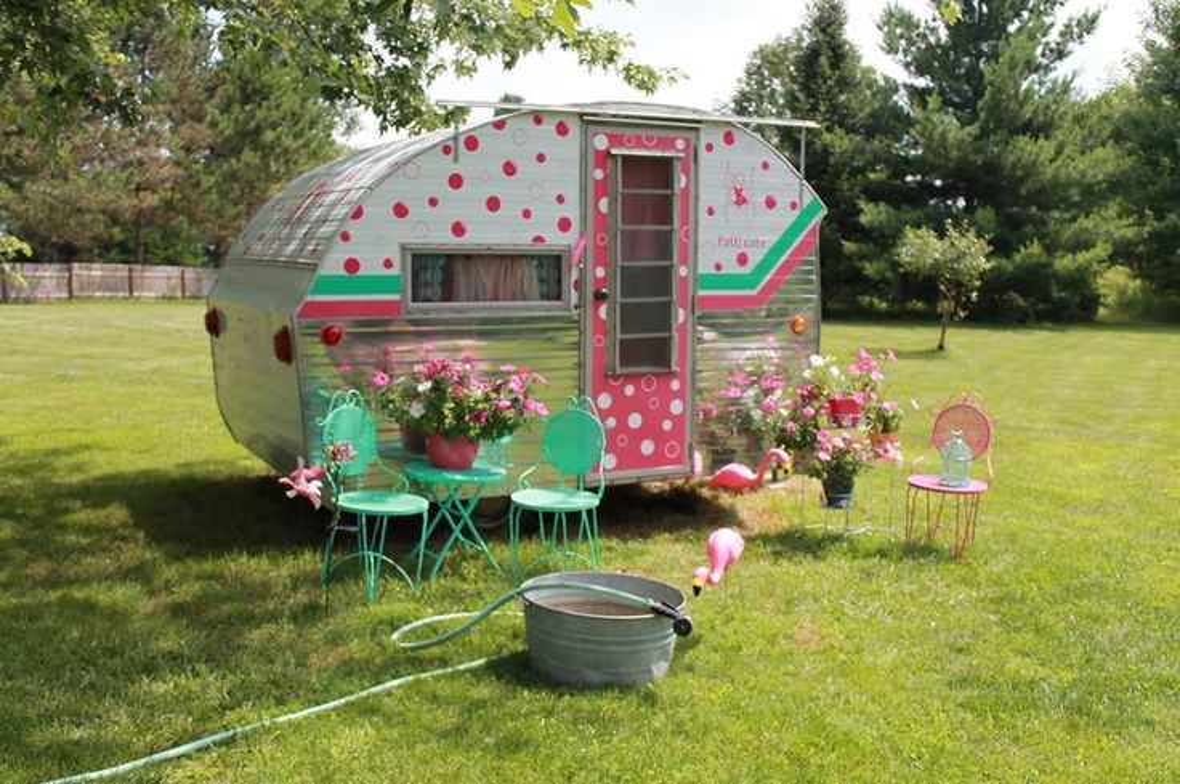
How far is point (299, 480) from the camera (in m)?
5.328
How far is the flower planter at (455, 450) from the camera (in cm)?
628.1
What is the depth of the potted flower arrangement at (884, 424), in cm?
734.8
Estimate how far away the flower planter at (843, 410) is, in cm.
734.0
